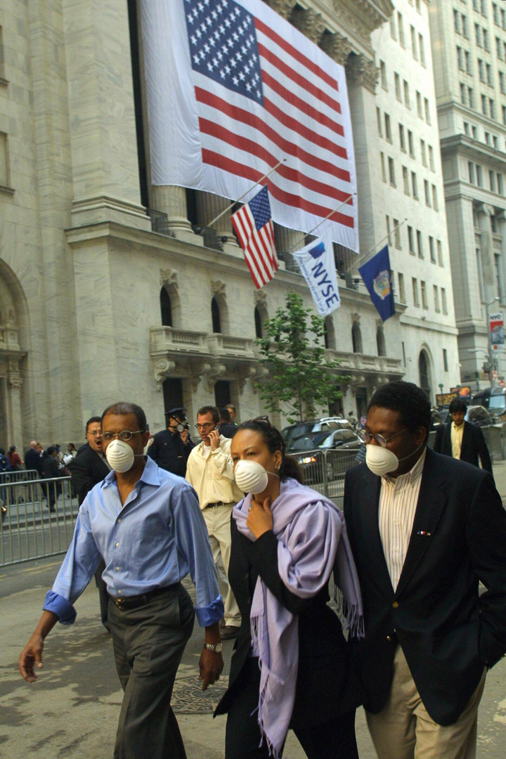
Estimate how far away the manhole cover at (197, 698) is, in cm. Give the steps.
Opposite edges: (172, 693), (224, 693)
True size: about 35.1 cm
Apparent size = 224 - 172 = 52 px
Focal length: about 850 px
Distance from the camera = focal length * true size / apparent size = 850 * 35.1 / 52 = 573.8 cm
